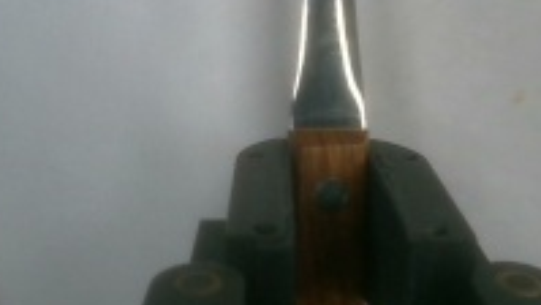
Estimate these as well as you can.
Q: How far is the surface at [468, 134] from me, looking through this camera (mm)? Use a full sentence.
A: Along the camera's viewing axis, the surface at [468, 134] is 126 mm out.
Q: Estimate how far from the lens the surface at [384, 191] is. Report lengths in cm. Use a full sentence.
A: The range from the camera to the surface at [384, 191] is 8.1 cm.
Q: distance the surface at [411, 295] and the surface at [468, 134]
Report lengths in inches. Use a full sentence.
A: A straight line from the surface at [411, 295] to the surface at [468, 134] would be 2.5 in long.
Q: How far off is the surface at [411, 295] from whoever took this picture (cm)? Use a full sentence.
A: Along the camera's viewing axis, the surface at [411, 295] is 7.0 cm out.
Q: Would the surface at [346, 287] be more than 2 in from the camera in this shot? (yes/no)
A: yes
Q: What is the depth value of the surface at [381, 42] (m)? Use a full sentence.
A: Measured from the camera, the surface at [381, 42] is 0.124 m away.
